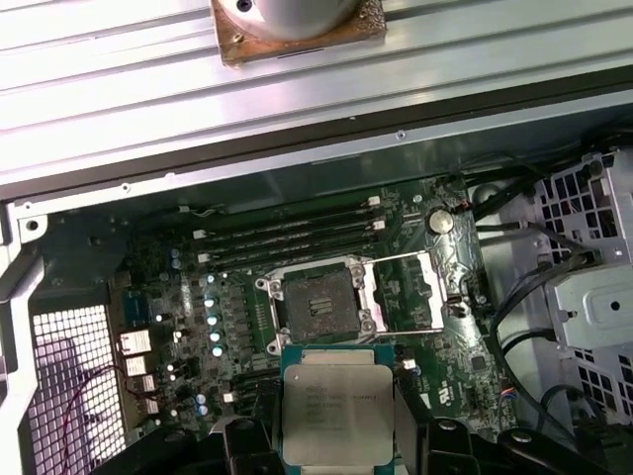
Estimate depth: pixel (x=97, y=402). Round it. 27 centimeters, roughly.
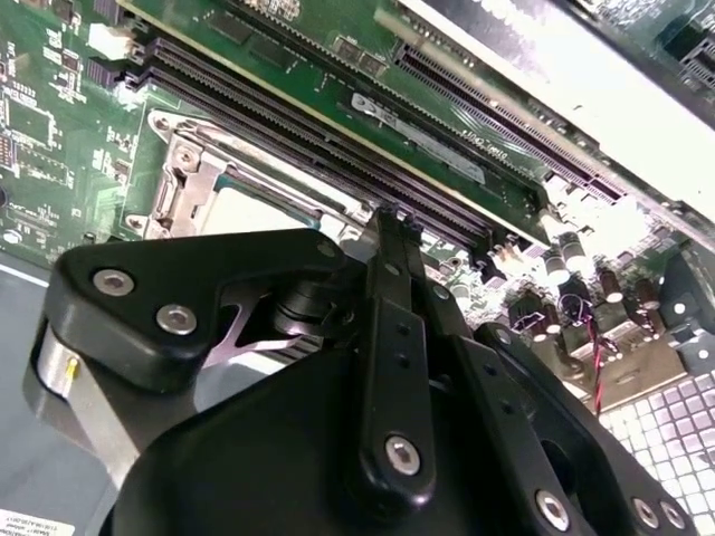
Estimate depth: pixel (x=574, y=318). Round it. 18 centimeters, roughly.
